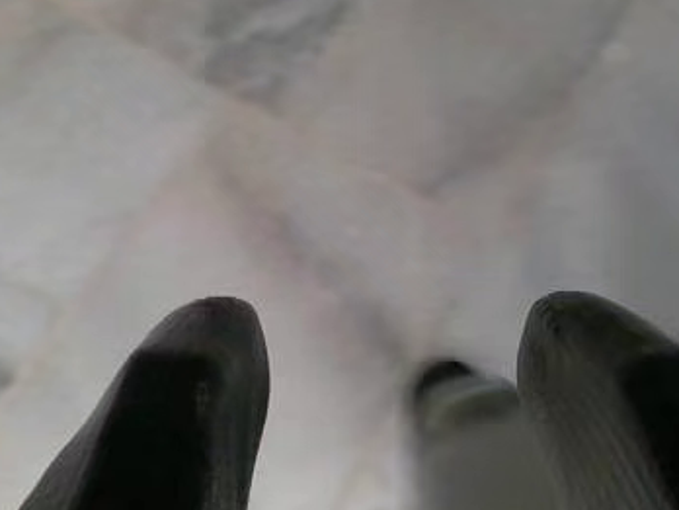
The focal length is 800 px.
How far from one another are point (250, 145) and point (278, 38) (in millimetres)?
93

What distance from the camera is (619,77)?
2.182ft

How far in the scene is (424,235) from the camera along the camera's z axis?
0.657 m

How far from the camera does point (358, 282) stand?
0.658 m

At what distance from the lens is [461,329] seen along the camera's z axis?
650mm

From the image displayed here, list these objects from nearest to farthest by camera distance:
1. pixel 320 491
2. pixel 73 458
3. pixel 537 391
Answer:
pixel 73 458
pixel 537 391
pixel 320 491

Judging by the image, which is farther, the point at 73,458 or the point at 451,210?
the point at 451,210

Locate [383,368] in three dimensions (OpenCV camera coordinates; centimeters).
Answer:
(3.6, 9.2, 65.1)

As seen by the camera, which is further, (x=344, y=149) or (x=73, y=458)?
(x=344, y=149)

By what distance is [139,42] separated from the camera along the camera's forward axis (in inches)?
27.18

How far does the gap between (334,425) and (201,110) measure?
0.282 m

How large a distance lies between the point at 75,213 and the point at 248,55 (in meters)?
0.198

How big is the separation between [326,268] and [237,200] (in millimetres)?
94

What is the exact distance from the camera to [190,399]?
6.9 cm

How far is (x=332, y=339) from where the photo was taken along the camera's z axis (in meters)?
0.656

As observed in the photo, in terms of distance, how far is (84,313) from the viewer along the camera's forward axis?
67.5cm

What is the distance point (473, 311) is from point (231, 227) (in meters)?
0.209

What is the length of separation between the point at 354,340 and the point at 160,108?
254 millimetres

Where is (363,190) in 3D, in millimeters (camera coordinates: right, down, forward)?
(20, -52, 663)

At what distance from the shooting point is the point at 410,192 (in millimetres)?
660

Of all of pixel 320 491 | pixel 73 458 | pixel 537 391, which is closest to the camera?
pixel 73 458

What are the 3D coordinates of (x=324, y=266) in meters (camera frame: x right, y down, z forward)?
(-0.012, 0.010, 0.661)
